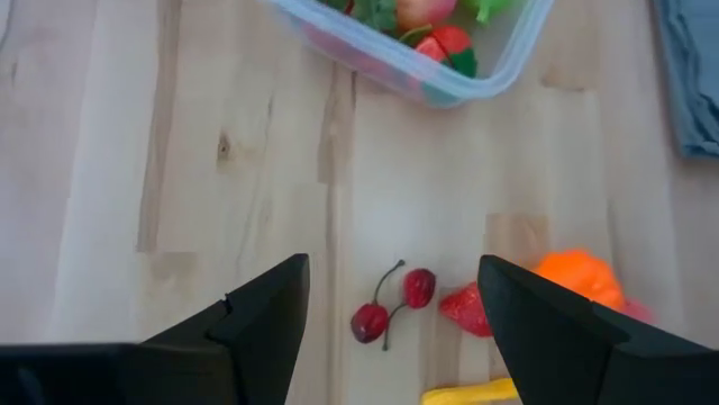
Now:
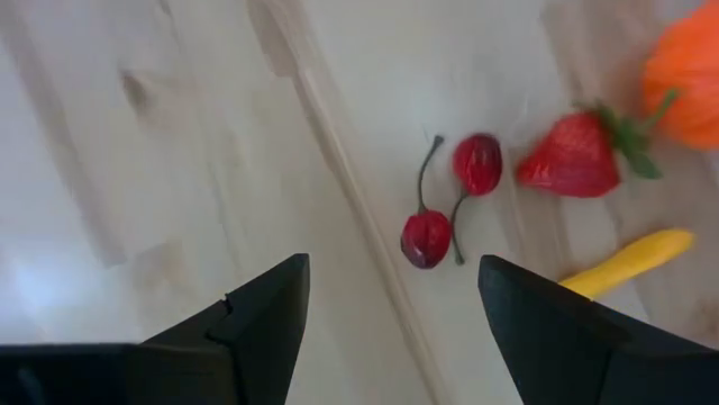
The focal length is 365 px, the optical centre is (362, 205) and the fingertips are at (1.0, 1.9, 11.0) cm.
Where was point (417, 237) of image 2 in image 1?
[364, 318]
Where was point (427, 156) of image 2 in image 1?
[390, 270]
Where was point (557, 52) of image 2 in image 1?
[487, 240]
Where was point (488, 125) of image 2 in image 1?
[433, 267]
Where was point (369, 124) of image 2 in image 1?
[362, 234]
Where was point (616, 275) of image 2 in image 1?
[481, 395]
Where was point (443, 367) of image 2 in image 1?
out of view
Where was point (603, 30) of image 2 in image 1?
[517, 239]
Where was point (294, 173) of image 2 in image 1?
[302, 245]
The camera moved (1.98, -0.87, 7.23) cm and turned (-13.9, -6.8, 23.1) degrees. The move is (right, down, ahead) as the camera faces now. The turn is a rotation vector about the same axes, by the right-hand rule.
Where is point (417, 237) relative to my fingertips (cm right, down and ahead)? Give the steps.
Same point in image 1: (364, 318)
Lens distortion: small
Without the rotation = (364, 318) rotated by (13.9, 6.8, -23.1) degrees = (431, 211)
Disparity in y = 211 - 237 = -26 px
Pixels from centre = 211 - 205 = 6 px
Depth = (focal length * move down - pixels from centre * move ahead) / disparity = (365 * (-0.87) - 6 * 7.23) / (-26) = (-317.55 - 43.38) / (-26) = -360.93 / (-26) = 13.9 cm
Right of the camera = (x - centre x) * depth / focal length = (417 - 362) * 13.9 / 365 = 2.1 cm
Down from the camera = (y - centre y) * depth / focal length = (237 - 205) * 13.9 / 365 = 1.2 cm
From the fingertips = (right, down, depth) - fingertips = (2.1, 1.2, 13.9) - (1.0, 1.9, 11.0) = (1.1, -0.7, 2.9) cm
Would the fingertips close on that exact spot? no
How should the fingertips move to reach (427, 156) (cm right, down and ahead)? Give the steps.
Same point in image 1: (390, 270)
Lens distortion: small, but there's too little parallax to triangulate reliably
Estimated depth ≈ 15.4 cm
Right of the camera = (x - centre x) * depth / focal length = (427 - 362) * 15.4 / 365 = 2.7 cm
Down from the camera = (y - centre y) * depth / focal length = (156 - 205) * 15.4 / 365 = -2.1 cm
From the fingertips = (right, down, depth) - fingertips = (2.7, -2.1, 15.4) - (1.0, 1.9, 11.0) = (1.7, -4.0, 4.4) cm
Would the fingertips close on that exact spot? no
